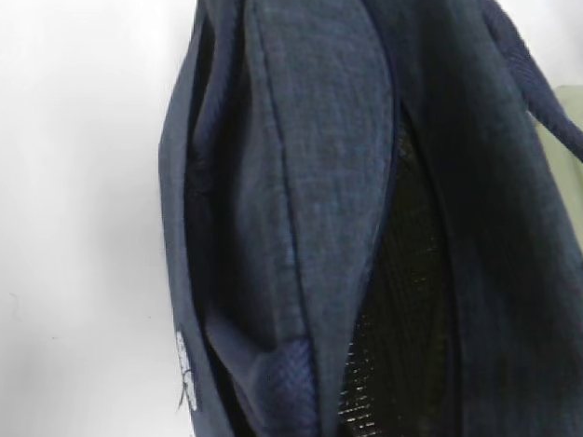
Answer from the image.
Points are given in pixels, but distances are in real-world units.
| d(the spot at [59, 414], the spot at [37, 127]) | 18.7 centimetres |
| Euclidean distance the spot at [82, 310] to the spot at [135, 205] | 7.4 centimetres |
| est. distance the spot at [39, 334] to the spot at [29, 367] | 2.0 centimetres |
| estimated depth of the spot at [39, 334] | 28.8 centimetres |
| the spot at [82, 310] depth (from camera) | 29.3 centimetres |
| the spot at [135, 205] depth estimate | 31.2 centimetres |
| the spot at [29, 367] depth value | 28.3 centimetres |
